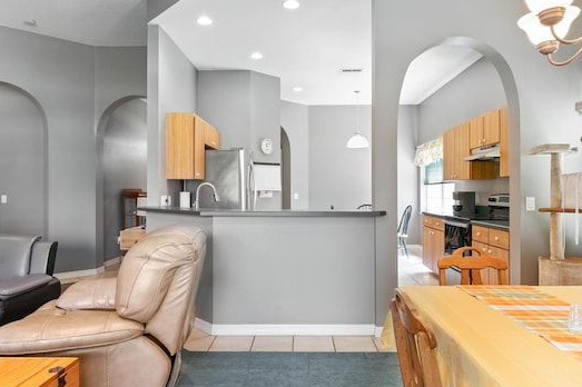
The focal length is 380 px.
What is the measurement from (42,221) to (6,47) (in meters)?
2.33

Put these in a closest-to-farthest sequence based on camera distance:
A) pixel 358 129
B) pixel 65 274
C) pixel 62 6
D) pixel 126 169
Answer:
pixel 62 6, pixel 65 274, pixel 126 169, pixel 358 129

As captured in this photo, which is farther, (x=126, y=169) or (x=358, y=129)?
(x=358, y=129)

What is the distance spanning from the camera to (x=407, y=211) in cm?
693

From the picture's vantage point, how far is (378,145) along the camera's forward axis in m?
3.22

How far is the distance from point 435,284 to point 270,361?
314cm

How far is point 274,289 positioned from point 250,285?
20 cm

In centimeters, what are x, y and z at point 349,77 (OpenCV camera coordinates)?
(95, -188, 611)

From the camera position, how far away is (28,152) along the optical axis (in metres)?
5.39

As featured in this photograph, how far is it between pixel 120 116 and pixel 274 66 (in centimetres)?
298

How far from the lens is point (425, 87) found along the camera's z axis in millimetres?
6699

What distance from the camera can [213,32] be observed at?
4277mm

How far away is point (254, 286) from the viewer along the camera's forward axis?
3226mm

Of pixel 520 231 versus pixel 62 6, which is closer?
pixel 520 231

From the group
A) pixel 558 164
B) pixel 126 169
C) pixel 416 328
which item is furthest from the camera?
pixel 126 169

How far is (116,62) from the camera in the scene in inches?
215

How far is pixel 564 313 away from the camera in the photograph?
5.06 ft

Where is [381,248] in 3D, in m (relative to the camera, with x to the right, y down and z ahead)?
(0.75, 0.45, 3.17)

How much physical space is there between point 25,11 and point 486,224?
5692 millimetres

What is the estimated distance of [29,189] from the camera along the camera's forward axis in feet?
17.7

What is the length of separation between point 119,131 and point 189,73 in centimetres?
213

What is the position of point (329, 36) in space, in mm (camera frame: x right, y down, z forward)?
(456, -1846, 4423)
